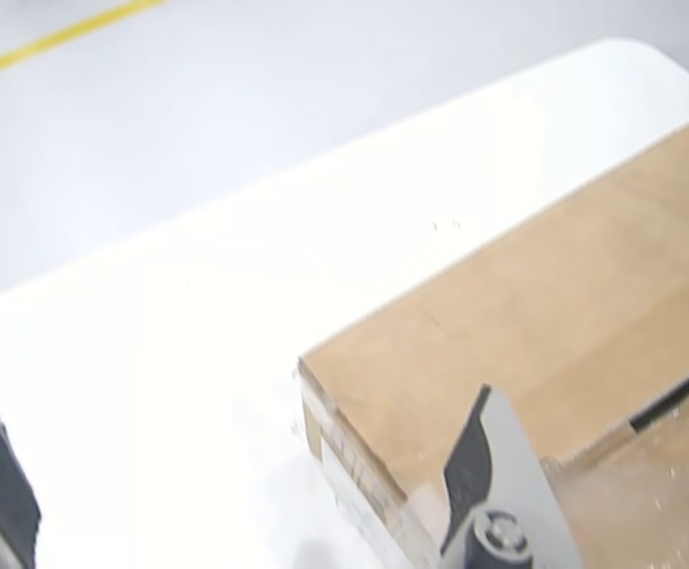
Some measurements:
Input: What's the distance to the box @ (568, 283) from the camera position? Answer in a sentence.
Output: By my estimate, the box @ (568, 283) is 30.3 cm from the camera.
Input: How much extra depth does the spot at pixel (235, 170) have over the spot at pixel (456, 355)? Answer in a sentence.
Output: How much farther the spot at pixel (235, 170) is than the spot at pixel (456, 355) from the camera: 121.7 cm.
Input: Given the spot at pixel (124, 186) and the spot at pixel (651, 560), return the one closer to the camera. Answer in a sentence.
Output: Between the spot at pixel (124, 186) and the spot at pixel (651, 560), the lens is nearest to the spot at pixel (651, 560).
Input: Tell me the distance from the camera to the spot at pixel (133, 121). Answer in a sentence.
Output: The range from the camera to the spot at pixel (133, 121) is 161.6 cm.
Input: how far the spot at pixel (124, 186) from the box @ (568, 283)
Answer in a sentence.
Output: distance from the spot at pixel (124, 186) to the box @ (568, 283) is roughly 141.4 cm
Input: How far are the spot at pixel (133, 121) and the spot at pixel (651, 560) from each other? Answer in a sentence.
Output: The real-world distance between the spot at pixel (133, 121) and the spot at pixel (651, 560) is approximately 174.9 cm.
